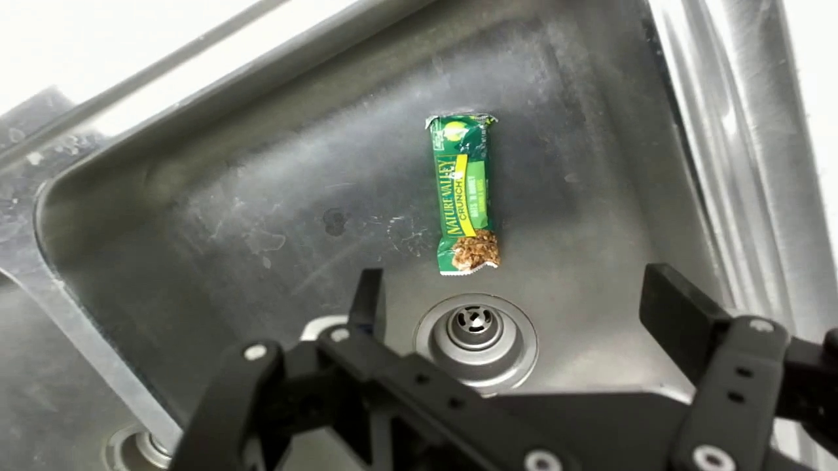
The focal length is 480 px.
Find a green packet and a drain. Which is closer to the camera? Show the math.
Green packet: pixel (467, 252), depth: about 38.5 cm
Drain: pixel (475, 332), depth: about 46.4 cm
Compare the depths: 38.5 < 46.4
Answer: green packet
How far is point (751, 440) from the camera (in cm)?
7.2
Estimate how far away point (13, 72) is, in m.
0.292
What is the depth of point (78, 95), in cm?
24.2
